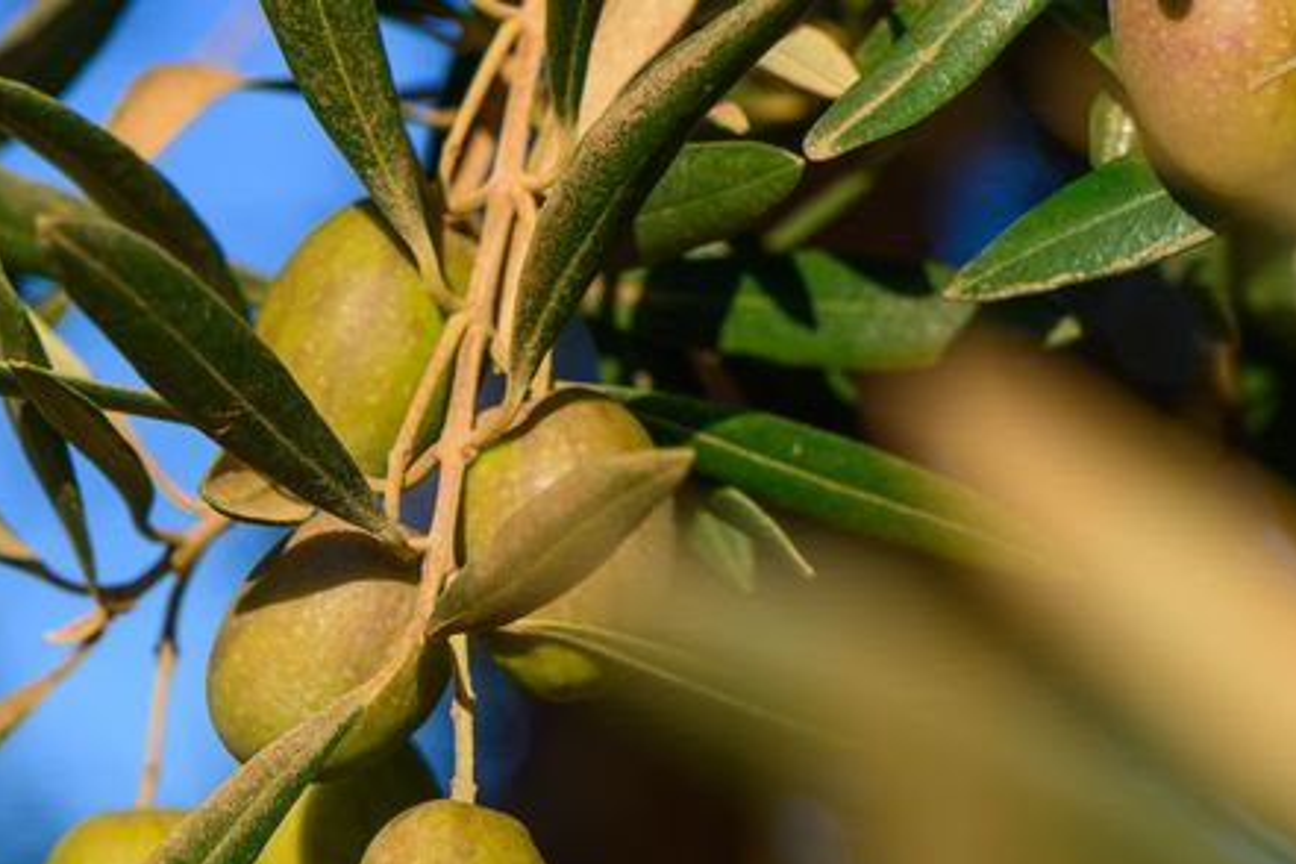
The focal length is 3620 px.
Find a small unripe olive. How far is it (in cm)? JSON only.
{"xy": [600, 586], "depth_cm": 23.2}
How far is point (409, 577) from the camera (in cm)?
23.9
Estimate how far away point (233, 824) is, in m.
0.23
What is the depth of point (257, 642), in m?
0.24
